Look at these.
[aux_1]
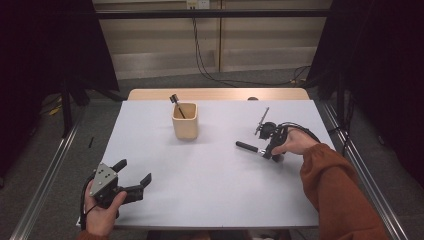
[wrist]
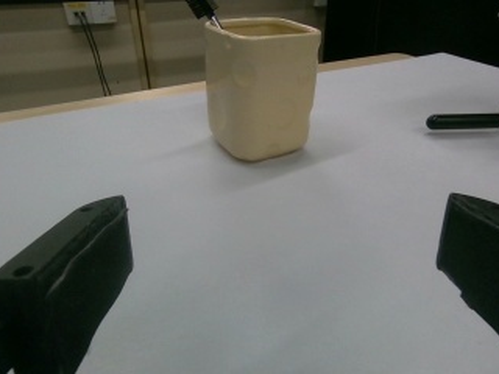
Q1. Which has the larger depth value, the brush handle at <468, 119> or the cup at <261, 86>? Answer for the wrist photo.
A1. brush handle

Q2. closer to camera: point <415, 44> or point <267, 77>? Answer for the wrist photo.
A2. point <267, 77>

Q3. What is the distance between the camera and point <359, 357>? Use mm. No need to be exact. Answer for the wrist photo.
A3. 165

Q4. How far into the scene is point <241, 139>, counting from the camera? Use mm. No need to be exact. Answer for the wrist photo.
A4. 292

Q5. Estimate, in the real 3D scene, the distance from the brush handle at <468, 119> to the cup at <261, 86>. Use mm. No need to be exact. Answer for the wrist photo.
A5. 238

